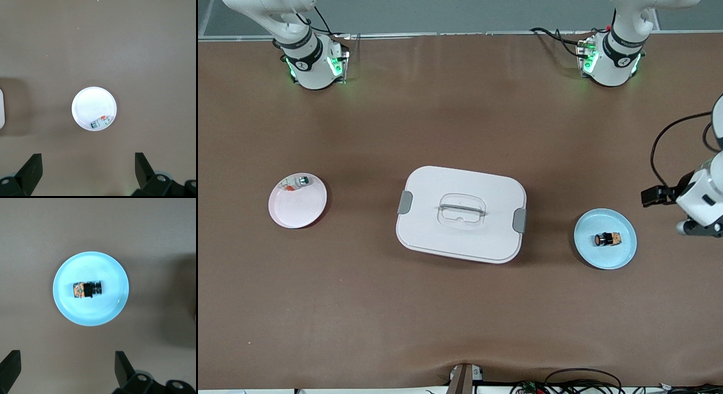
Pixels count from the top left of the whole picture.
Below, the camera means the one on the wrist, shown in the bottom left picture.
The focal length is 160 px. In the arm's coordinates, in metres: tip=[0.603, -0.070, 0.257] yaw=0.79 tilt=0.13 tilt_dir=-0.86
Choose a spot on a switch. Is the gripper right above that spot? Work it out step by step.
Switch: pixel (87, 289)
Going straight down, the gripper lands at: (74, 301)
Gap right in the picture ≈ 0.032 m
Gap up in the picture ≈ 0.035 m
Picture right, in the arm's axes = (cos(yaw), sin(yaw)) = (cos(0.79), sin(0.79)) = (0.704, 0.710)
Picture up, in the arm's axes = (-sin(yaw), cos(yaw)) = (-0.710, 0.704)
Move = gap right * picture right + gap up * picture up = 0.032 * (0.704, 0.710) + 0.035 * (-0.710, 0.704) = (-0.002, 0.047) m
Target = tip + move = (0.603, -0.070) + (-0.002, 0.047) = (0.601, -0.023) m
Distance to move = sqrt((-0.002)^2 + 0.047^2) = 0.047 m
Lined up (within 0.02 m)? 0.047 >= 0.02, so no
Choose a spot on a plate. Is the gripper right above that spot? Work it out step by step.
Plate: pixel (68, 308)
Going straight down, the gripper lands at: (74, 301)
Gap right in the picture ≈ -0.017 m
Gap up in the picture ≈ -0.018 m
Picture right, in the arm's axes = (cos(yaw), sin(yaw)) = (cos(0.79), sin(0.79)) = (0.704, 0.710)
Picture up, in the arm's axes = (-sin(yaw), cos(yaw)) = (-0.710, 0.704)
Move = gap right * picture right + gap up * picture up = -0.017 * (0.704, 0.710) + (-0.018) * (-0.710, 0.704) = (0.001, -0.025) m
Target = tip + move = (0.603, -0.070) + (0.001, -0.025) = (0.604, -0.095) m
Distance to move = sqrt(0.001^2 + (-0.025)^2) = 0.025 m
Lined up (within 0.02 m)? 0.025 >= 0.02, so no
